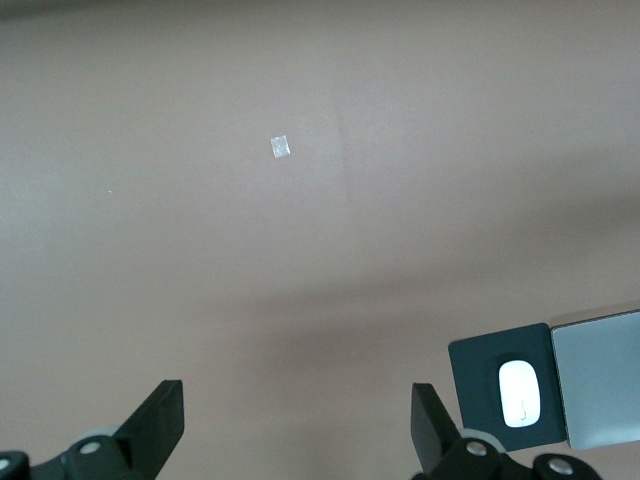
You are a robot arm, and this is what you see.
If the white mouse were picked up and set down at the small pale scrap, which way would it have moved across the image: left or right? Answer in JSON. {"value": "left"}
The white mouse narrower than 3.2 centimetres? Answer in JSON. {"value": false}
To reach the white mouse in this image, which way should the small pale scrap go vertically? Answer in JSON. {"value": "down"}
